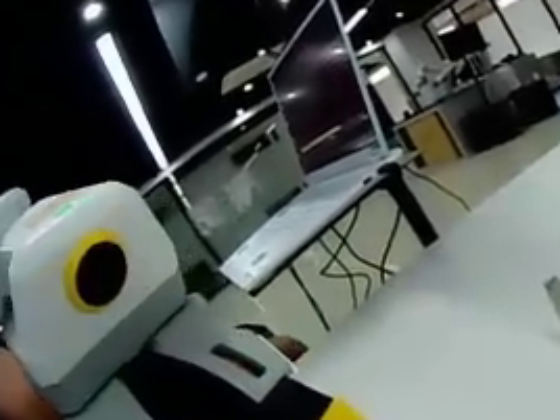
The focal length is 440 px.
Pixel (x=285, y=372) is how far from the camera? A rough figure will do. roughly 6 in
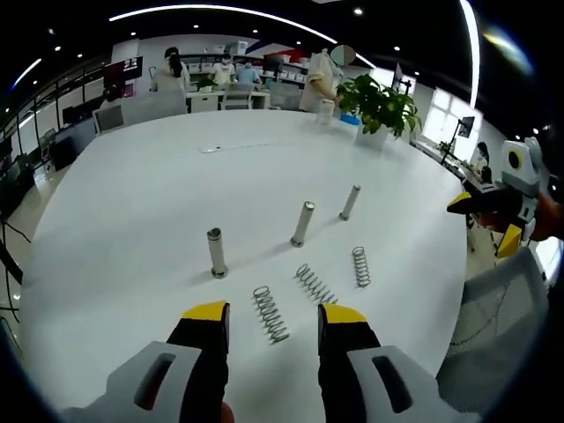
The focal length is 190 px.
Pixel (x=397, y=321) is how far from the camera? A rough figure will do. roughly 6 in
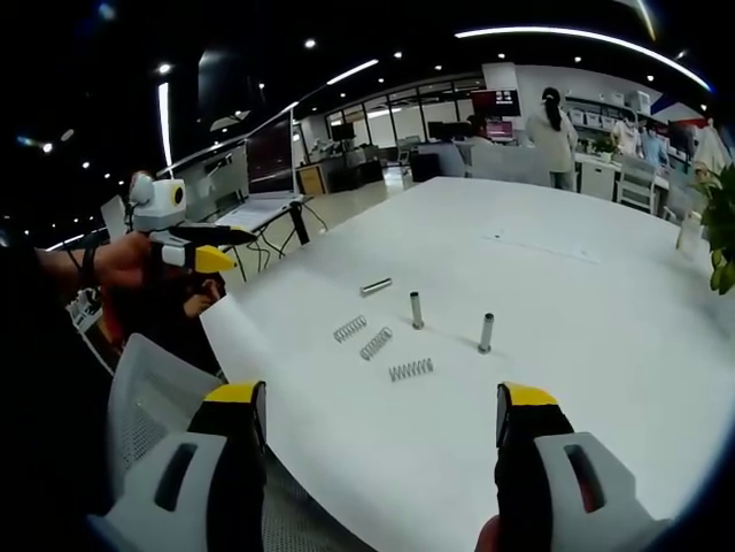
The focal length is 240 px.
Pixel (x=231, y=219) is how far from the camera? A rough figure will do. roughly 25 in
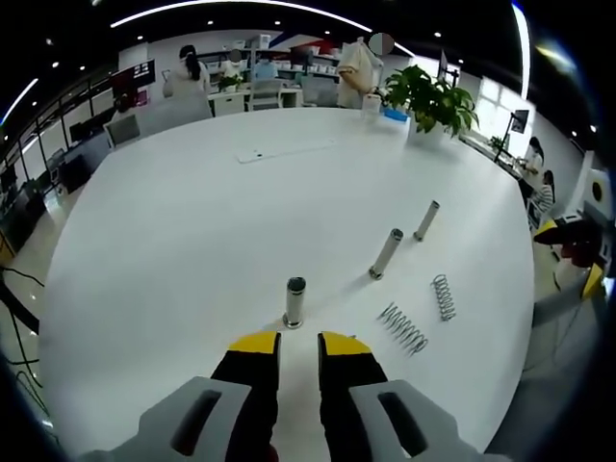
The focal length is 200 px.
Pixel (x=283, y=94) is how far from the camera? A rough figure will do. roughly 97 in
